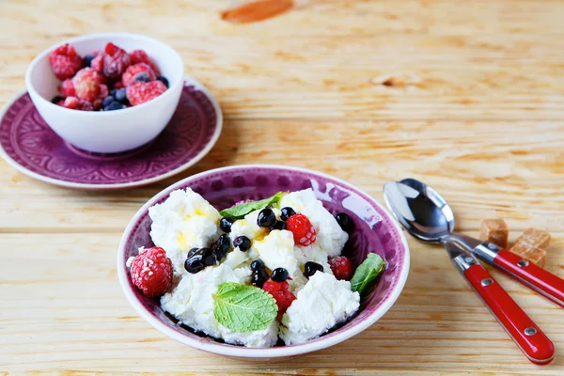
How far is the pile of berries @ (105, 78) from me, looking through this camera (centimeters)? Number only.
78.8

If I drew a straight line from the pile of berries @ (105, 78) to the spoon @ (461, 252), how long would it be (centimeters)? Number only.
30.6

In this image, is the cottage cheese @ (265, 246) over 20 cm away from the camera?
Yes

Order point (87, 307) and point (161, 145) by distance to the camera: which is closest?
point (87, 307)

I need to know if the purple ceramic bowl @ (264, 187) is closer than 100 cm to the camera.
Yes

From the camera, how far is the metal spoon bowl @ (419, 210) (centimeters)? Number only.
71.3

How long would a straight line from the cottage cheese @ (265, 246) to the metal spoon bowl @ (419, 210) be (centimeters)? Number only.
15.2

